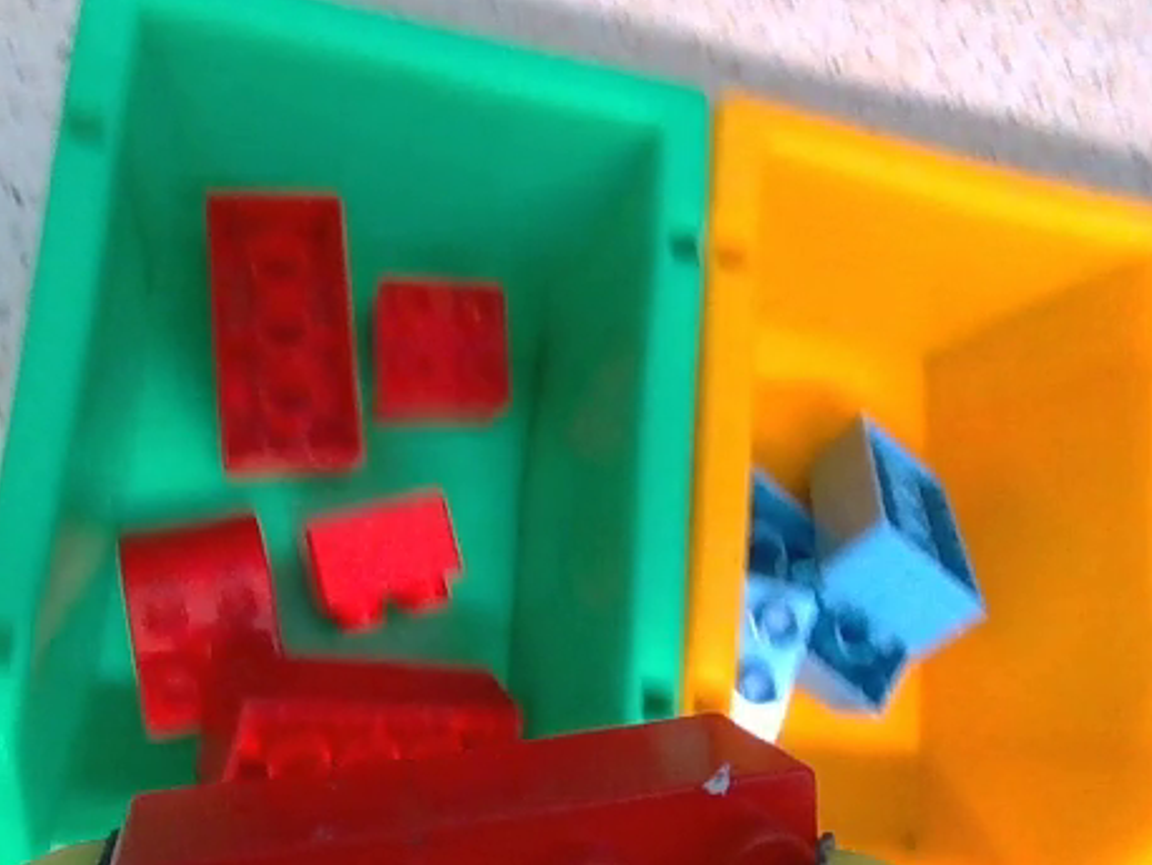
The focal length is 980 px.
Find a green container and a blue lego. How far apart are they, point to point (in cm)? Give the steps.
Green container: pixel (544, 174), depth ≈ 21.6 cm
Blue lego: pixel (891, 551), depth ≈ 21.4 cm
Offset in the image plane ≈ 11.3 cm
Depth offset = 21.6 - 21.4 = 0.2 cm
Distance = sqrt(offset in the image plane^2 + depth offset^2) = sqrt(11.3^2 + 0.2^2) = 11.3 cm
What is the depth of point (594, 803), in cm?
7.9
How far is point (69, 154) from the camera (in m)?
0.17
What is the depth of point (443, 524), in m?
0.22
